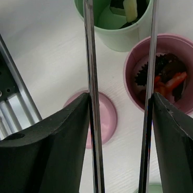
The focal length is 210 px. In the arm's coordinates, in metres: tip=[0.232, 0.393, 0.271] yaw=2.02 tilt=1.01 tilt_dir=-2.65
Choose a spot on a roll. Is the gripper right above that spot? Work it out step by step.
Roll: at (127, 5)
Where the gripper would land: (127, 95)
Offset right in the image: about -0.004 m
Offset up in the image: about 0.148 m
Image right, in the arm's axes = (cos(yaw), sin(yaw)) = (cos(2.02), sin(2.02)) = (-0.434, 0.901)
Image up, in the arm's axes = (-sin(yaw), cos(yaw)) = (-0.901, -0.434)
Move = offset right * image right + offset up * image up = -0.004 * (-0.434, 0.901) + 0.148 * (-0.901, -0.434) = (-0.132, -0.068) m
Target = tip + move = (0.232, 0.393) + (-0.132, -0.068) = (0.100, 0.325) m
Distance to move = sqrt((-0.132)^2 + (-0.068)^2) = 0.148 m
Lined up (within 0.02 m)? 0.148 >= 0.02, so no
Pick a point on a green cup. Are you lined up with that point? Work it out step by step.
Green cup: at (114, 42)
Where the gripper would land: (127, 95)
Offset right in the image: about -0.025 m
Offset up in the image: about 0.084 m
Image right, in the arm's axes = (cos(yaw), sin(yaw)) = (cos(2.02), sin(2.02)) = (-0.434, 0.901)
Image up, in the arm's axes = (-sin(yaw), cos(yaw)) = (-0.901, -0.434)
Move = offset right * image right + offset up * image up = -0.025 * (-0.434, 0.901) + 0.084 * (-0.901, -0.434) = (-0.065, -0.059) m
Target = tip + move = (0.232, 0.393) + (-0.065, -0.059) = (0.167, 0.334) m
Distance to move = sqrt((-0.065)^2 + (-0.059)^2) = 0.088 m
Lined up (within 0.02 m)? 0.088 >= 0.02, so no
